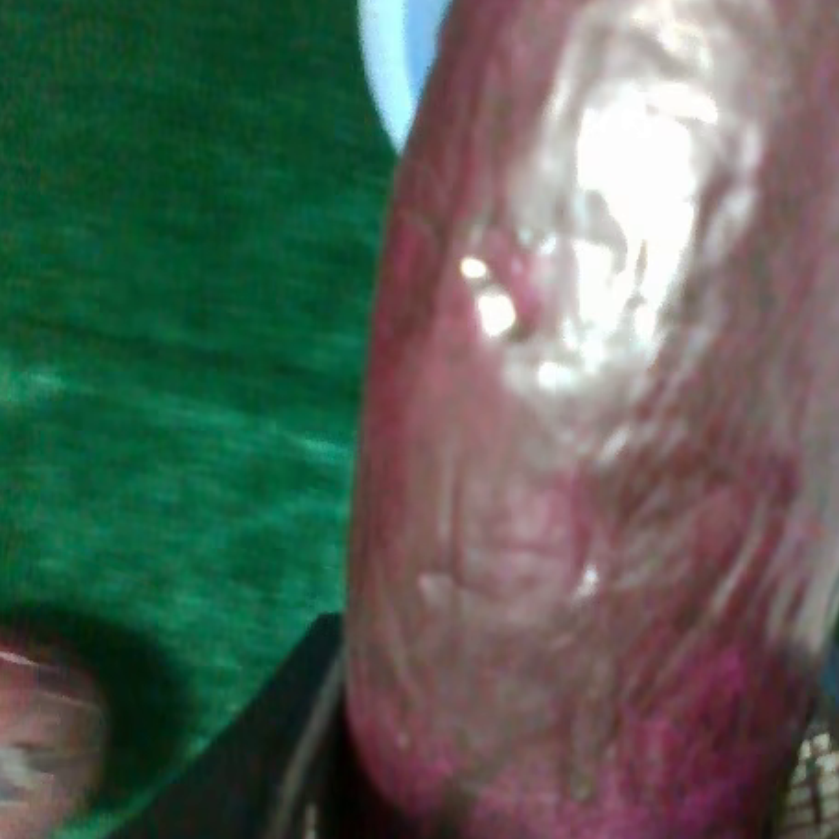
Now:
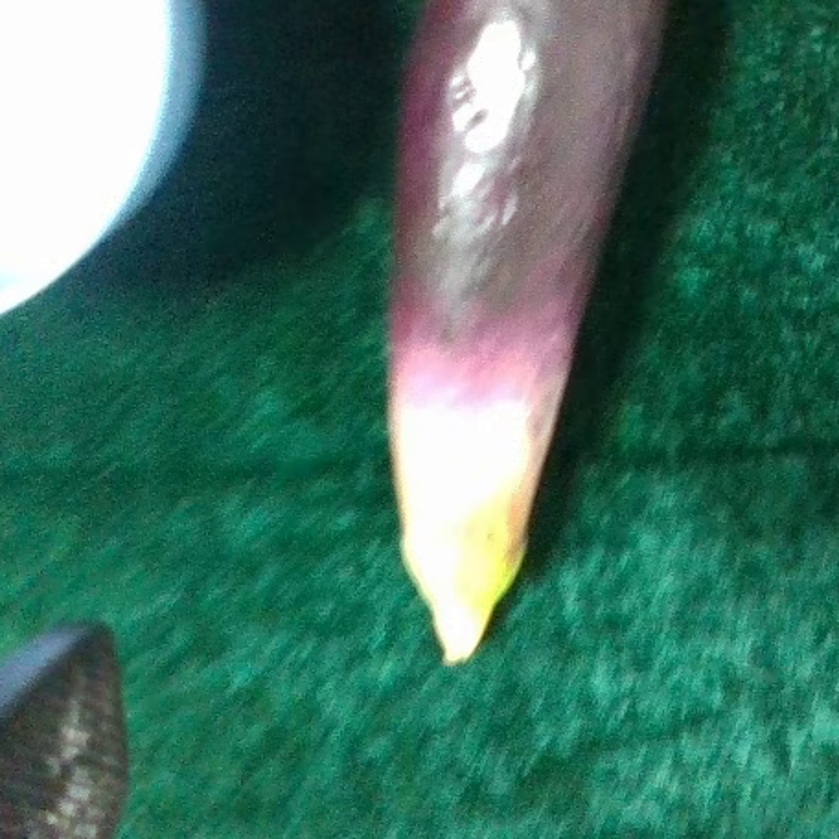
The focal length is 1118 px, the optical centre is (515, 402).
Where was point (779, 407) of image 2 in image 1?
out of view
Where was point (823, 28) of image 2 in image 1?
out of view
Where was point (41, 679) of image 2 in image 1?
on the gripper
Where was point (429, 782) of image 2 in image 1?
hidden
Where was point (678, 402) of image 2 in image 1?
out of view
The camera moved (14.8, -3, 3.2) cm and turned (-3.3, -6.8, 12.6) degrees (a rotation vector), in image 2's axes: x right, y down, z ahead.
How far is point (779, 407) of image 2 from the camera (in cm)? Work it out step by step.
In image 1: out of view, so can't triangulate
Depth: about 26.7 cm
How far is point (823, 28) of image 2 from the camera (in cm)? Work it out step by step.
In image 1: out of view, so can't triangulate
Depth: about 24.1 cm
